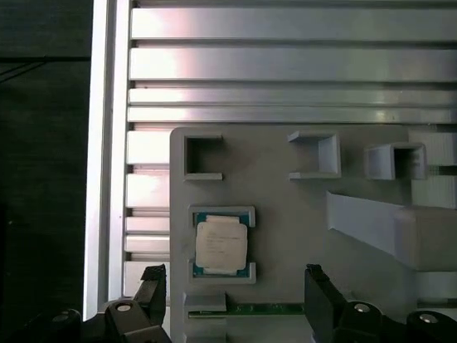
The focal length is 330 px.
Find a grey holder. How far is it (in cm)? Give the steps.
Location: (391, 164)
Edges: (364, 162), (425, 160)
Size in the image = √((425 - 364)² + (162 - 160)²) = 61 px
Physical size ≈ 4.9 cm
Depth = focal length · physical size / size in the image = 330 · 4.9 / 61 = 26.5 cm
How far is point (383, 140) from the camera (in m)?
0.300
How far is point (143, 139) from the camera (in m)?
0.309
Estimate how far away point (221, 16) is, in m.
0.316
